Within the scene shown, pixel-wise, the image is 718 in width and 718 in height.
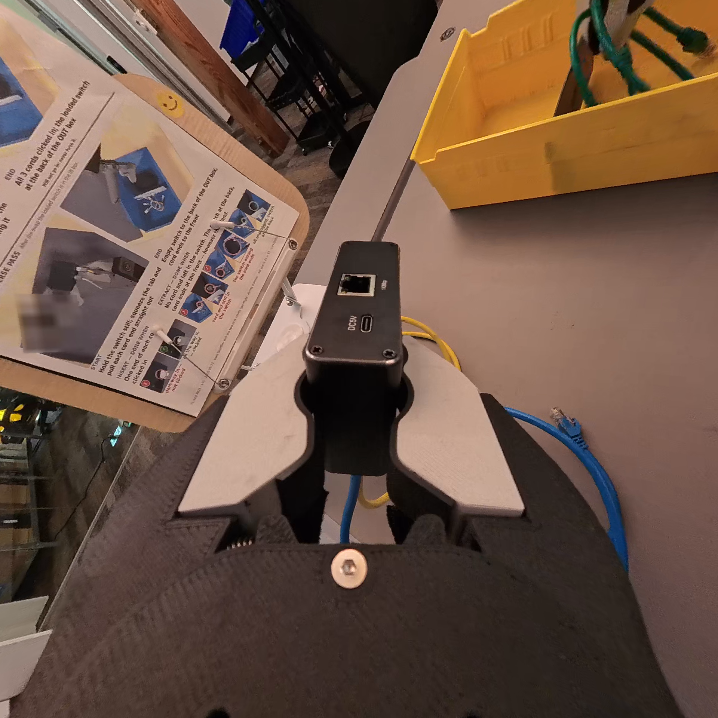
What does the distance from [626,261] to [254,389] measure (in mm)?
365

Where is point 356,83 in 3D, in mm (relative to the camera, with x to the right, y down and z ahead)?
(-6, -707, 772)

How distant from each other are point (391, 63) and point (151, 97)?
0.782m

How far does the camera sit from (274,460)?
0.072 meters

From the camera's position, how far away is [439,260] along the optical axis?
1.370 feet

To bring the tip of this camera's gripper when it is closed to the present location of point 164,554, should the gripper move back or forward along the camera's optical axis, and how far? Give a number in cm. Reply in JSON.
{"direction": "back", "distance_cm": 8.9}

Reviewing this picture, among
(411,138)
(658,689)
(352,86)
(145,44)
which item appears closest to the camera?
(658,689)

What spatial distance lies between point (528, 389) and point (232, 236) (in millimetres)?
369

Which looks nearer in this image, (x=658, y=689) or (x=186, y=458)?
(x=658, y=689)

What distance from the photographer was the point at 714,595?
0.196 meters

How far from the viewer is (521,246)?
1.171 ft

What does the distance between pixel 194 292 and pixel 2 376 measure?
180mm

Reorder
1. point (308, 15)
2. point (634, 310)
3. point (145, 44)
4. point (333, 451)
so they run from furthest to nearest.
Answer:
1. point (145, 44)
2. point (308, 15)
3. point (634, 310)
4. point (333, 451)

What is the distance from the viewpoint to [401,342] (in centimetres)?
8.8

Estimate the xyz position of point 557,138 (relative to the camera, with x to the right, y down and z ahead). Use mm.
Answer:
(188, -209, 286)

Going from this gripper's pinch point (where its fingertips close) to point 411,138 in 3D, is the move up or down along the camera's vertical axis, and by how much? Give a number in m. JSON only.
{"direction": "up", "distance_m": 0.394}

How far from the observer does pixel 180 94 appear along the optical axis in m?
3.567

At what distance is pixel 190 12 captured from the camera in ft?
10.691

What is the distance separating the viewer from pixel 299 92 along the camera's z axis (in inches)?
75.67

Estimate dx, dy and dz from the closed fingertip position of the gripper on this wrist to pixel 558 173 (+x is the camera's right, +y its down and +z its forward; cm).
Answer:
(21.5, -19.0, 17.9)

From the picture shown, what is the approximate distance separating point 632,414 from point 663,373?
41mm

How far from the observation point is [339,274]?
0.112 meters

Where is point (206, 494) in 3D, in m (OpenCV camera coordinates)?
(-0.033, 0.029, 0.065)

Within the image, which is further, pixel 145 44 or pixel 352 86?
pixel 145 44

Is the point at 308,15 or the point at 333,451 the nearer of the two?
the point at 333,451

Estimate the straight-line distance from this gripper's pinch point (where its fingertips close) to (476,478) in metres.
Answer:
0.088

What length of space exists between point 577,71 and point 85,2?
16.213 ft
